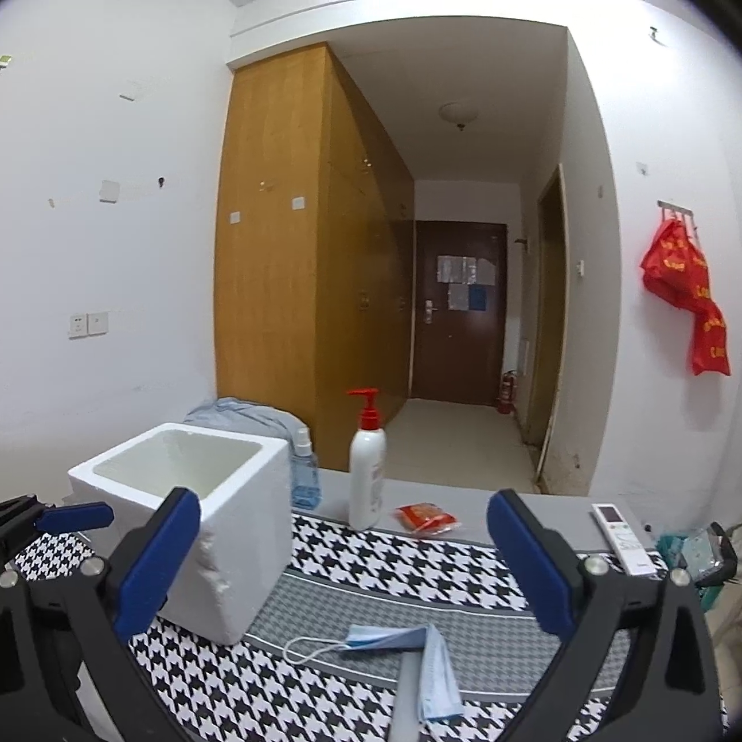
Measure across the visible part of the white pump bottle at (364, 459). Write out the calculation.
Actual size ≈ 4.8 cm
Edge pixels: (348, 459), (385, 459)
Apparent size = 385 - 348 = 37 px
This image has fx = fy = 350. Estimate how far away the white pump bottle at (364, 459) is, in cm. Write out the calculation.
Depth = focal length × actual size / apparent size = 350 × 4.8 / 37 = 45.4 cm
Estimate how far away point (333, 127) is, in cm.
142.3
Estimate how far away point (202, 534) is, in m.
0.226
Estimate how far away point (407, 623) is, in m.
0.301
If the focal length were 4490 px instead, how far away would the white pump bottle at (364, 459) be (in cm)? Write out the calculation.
Depth = focal length × actual size / apparent size = 4490 × 4.8 / 37 = 582.5 cm
